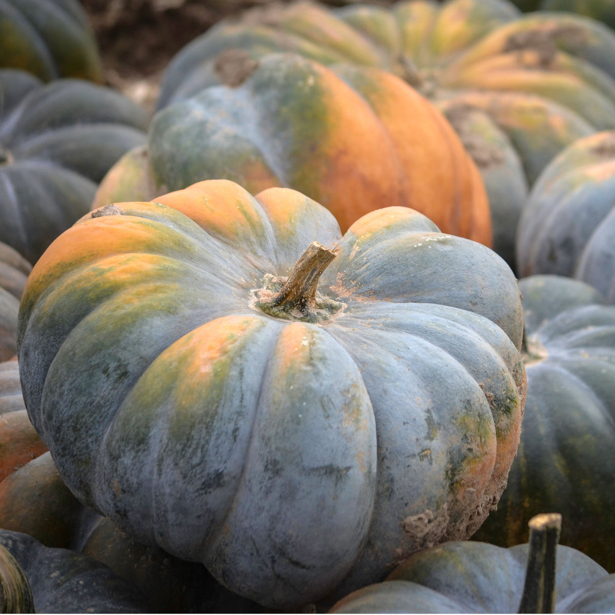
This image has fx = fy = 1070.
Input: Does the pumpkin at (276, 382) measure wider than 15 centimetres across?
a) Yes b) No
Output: a
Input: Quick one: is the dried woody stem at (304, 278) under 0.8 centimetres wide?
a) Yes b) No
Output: b
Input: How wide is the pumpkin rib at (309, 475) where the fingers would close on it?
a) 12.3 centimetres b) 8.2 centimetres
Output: b
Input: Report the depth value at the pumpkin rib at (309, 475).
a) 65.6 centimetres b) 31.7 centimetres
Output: a
